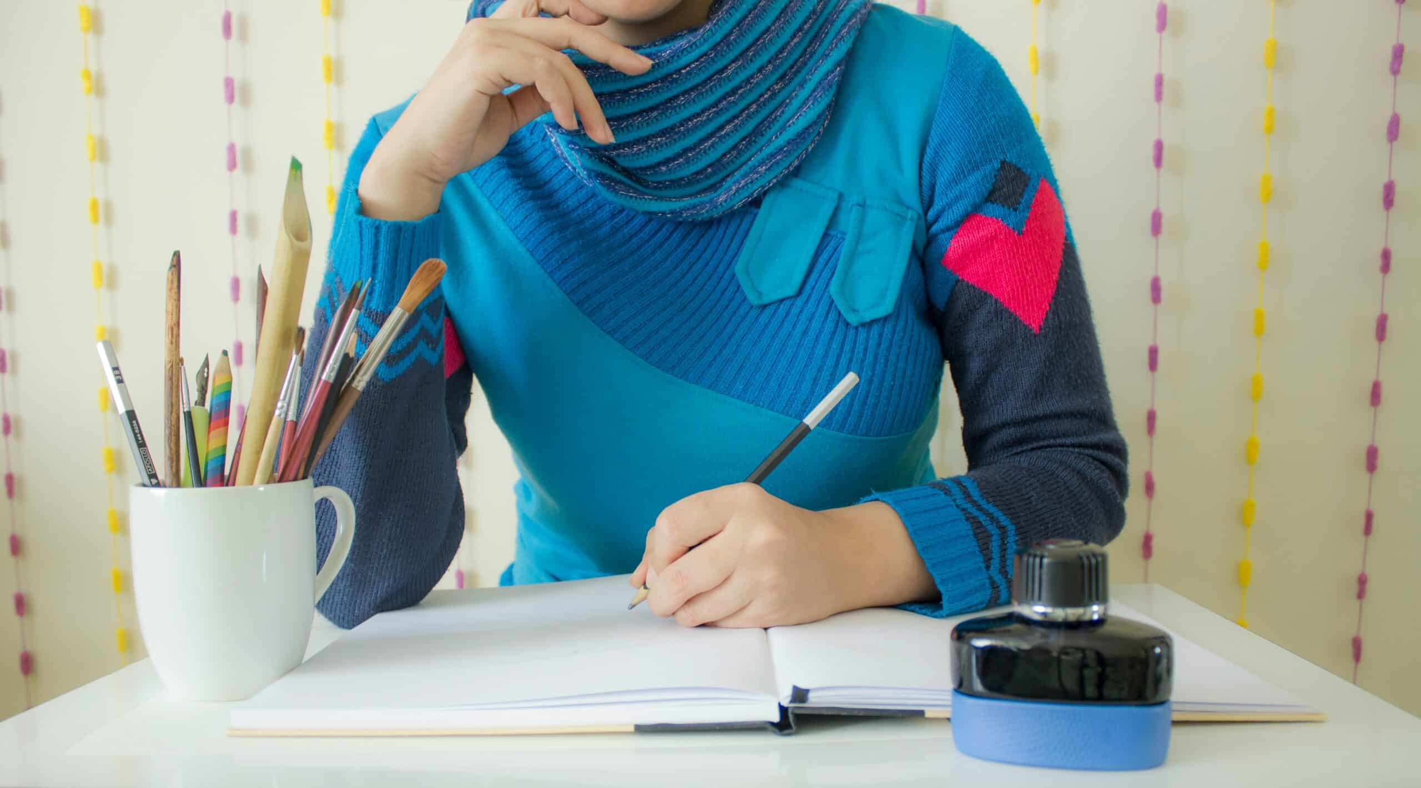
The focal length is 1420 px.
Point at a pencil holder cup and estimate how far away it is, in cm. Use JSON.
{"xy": [231, 582], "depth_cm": 54.1}
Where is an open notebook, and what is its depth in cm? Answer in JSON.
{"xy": [647, 670], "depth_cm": 52.9}
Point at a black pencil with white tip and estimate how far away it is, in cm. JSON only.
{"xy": [783, 447], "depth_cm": 65.5}
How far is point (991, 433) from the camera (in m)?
0.754
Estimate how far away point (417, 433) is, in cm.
75.0
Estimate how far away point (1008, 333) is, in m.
0.744
